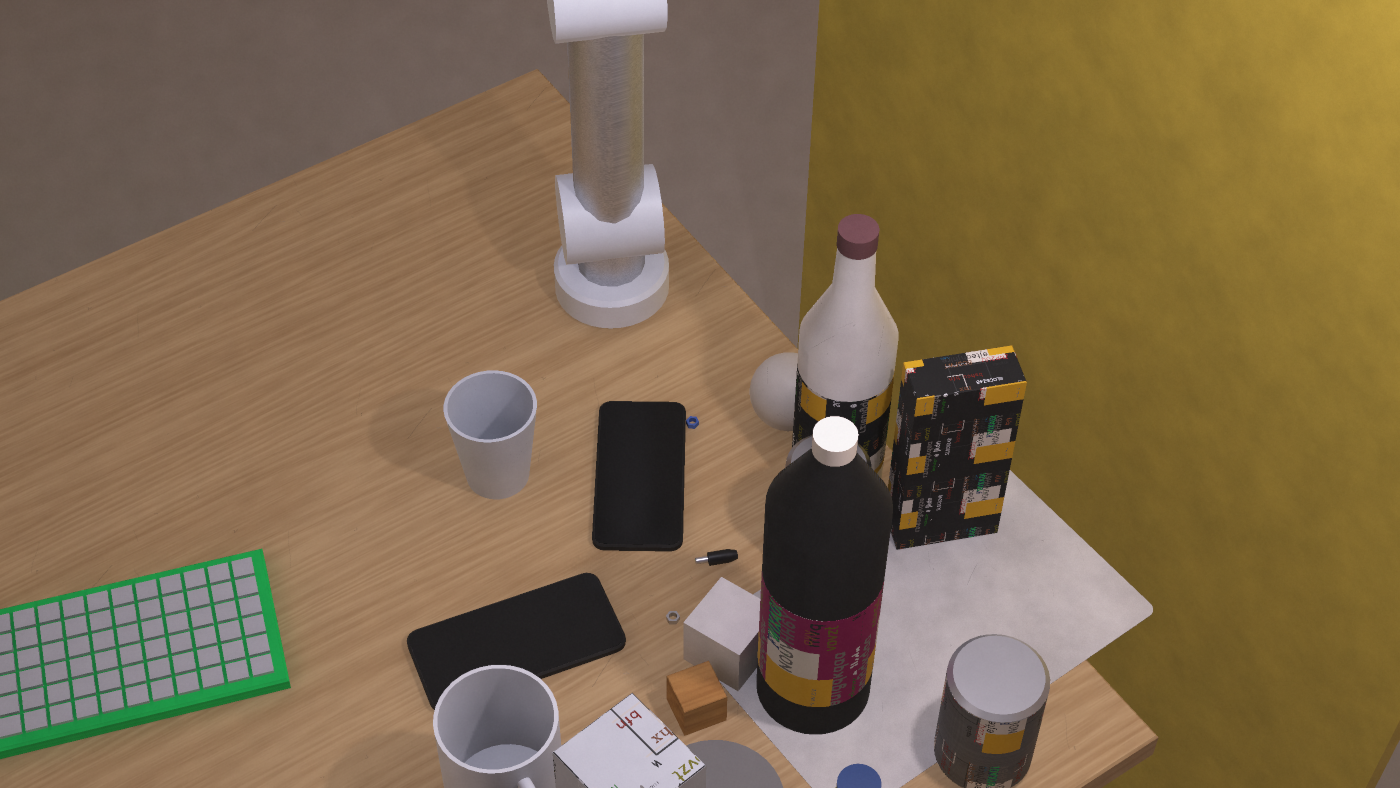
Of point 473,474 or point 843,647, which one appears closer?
point 843,647

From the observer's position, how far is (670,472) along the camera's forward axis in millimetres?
1740

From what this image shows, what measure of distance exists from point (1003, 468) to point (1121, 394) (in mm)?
502

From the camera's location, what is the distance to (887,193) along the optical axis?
2.33m

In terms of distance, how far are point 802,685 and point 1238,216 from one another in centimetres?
60.8

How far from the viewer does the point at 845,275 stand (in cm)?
153.4

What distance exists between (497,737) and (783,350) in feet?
1.50

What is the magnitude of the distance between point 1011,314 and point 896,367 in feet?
0.99

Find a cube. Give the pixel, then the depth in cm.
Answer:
(724,633), 158.7 cm

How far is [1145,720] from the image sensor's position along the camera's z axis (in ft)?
7.75

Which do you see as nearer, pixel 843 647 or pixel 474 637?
pixel 843 647

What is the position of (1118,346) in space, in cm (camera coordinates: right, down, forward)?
(41.5, -4.7, 207.2)

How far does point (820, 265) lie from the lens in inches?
100.63

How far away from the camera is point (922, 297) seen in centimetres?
237.1

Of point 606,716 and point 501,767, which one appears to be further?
point 501,767

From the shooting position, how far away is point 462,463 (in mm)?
1709

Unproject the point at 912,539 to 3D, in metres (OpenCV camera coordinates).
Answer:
(0.172, 0.118, 1.693)

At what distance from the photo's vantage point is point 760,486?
174.2 centimetres
